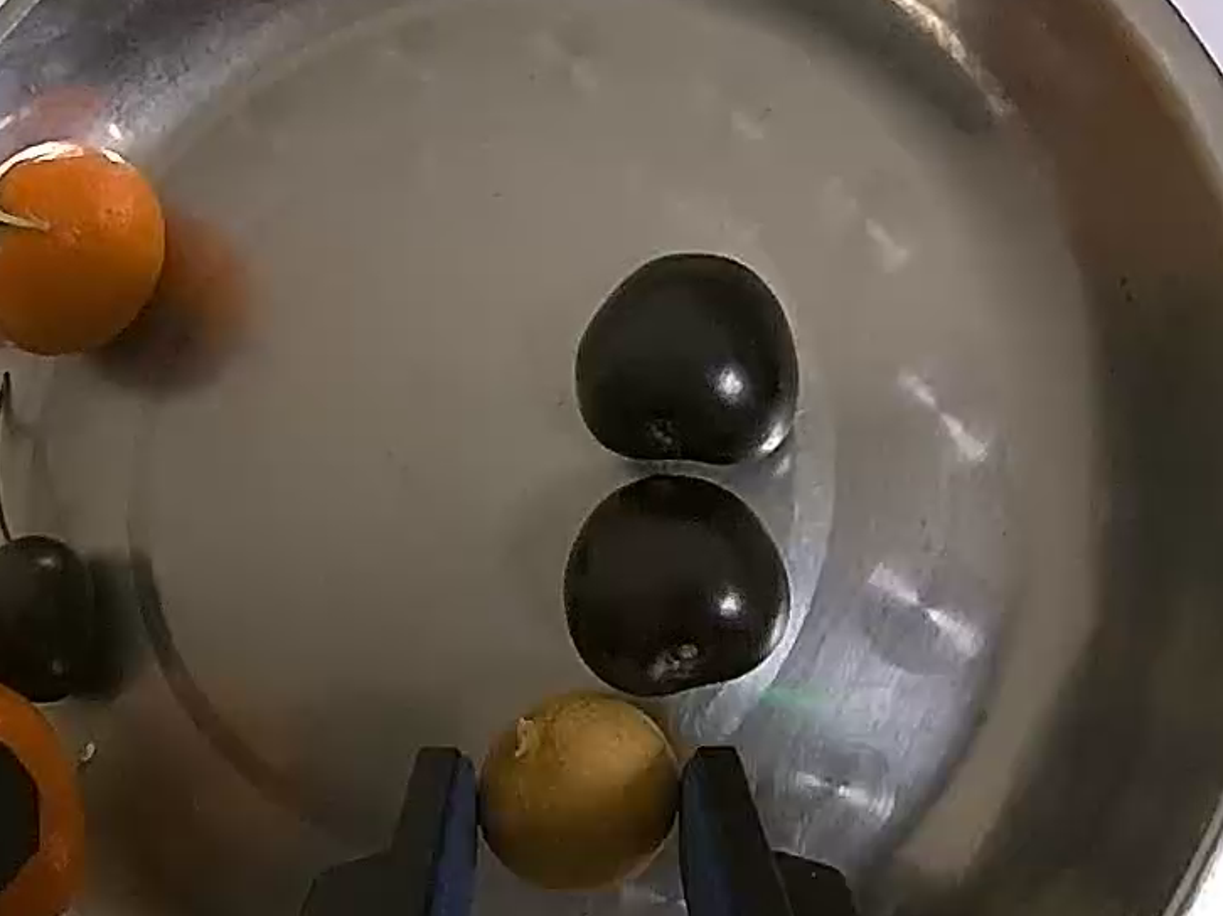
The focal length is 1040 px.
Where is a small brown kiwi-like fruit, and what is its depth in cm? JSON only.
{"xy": [580, 790], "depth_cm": 11.7}
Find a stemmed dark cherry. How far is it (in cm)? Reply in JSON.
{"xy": [32, 617], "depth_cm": 15.1}
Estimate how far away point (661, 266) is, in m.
0.131
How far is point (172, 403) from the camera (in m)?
0.169
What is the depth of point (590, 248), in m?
0.154
